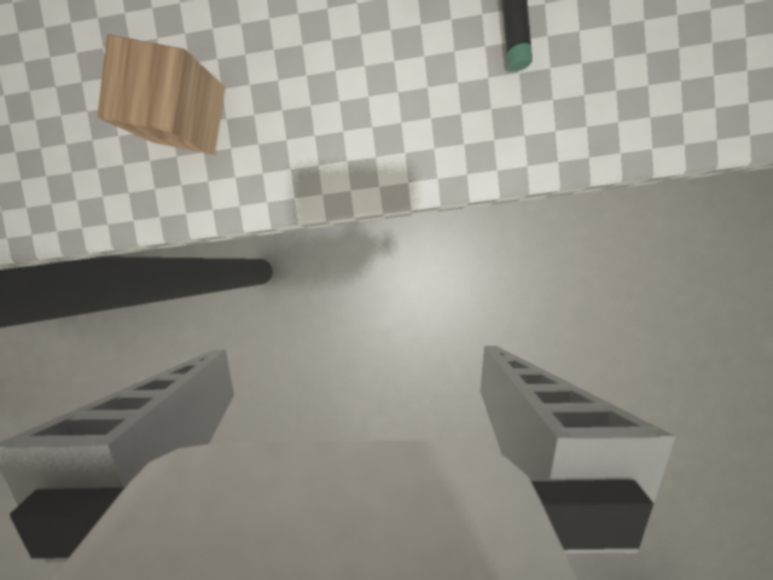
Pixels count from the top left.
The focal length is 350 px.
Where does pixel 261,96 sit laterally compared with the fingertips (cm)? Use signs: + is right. -7.0
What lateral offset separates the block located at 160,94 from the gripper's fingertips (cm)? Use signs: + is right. -11.1
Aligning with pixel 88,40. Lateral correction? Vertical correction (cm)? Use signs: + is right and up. [-18.6, 14.2]
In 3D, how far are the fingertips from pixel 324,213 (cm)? 14.3
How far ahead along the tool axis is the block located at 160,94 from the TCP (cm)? 11.3
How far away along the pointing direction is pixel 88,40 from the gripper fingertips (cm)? 17.5
